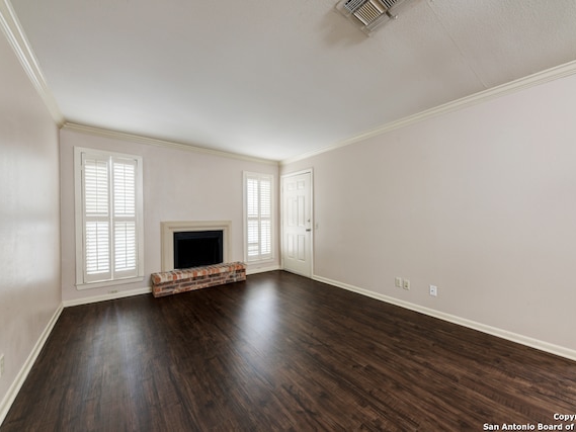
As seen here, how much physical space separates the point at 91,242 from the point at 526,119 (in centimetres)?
540

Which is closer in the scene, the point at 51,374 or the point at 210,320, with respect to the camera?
the point at 51,374

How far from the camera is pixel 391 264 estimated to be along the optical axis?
3.37 m

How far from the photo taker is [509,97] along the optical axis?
2.32 m

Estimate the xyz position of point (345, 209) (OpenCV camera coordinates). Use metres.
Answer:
(0.98, -0.10, 4.04)

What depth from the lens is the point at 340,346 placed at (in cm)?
230

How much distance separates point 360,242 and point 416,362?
1.97 metres

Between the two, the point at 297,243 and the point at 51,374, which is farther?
the point at 297,243

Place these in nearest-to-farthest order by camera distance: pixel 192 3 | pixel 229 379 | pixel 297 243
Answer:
pixel 192 3
pixel 229 379
pixel 297 243

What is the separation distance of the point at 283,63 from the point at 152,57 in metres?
1.06

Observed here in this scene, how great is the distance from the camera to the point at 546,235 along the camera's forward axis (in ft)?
7.01

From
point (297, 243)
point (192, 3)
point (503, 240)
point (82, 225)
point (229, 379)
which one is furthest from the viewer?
point (297, 243)

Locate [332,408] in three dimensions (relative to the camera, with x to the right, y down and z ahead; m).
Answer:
(0.29, 1.24, 1.56)

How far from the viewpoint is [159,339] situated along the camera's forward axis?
2518mm

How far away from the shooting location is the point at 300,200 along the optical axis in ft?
16.4

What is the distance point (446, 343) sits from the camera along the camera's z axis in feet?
7.52

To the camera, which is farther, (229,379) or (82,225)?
(82,225)

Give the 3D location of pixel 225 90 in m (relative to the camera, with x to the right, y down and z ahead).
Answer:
(-0.63, -1.27, 2.50)

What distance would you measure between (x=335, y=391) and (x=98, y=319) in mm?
2947

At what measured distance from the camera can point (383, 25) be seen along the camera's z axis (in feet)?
5.42

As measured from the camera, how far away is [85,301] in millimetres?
3581

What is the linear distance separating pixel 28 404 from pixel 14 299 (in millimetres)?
702

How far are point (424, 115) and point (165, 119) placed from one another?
3319mm
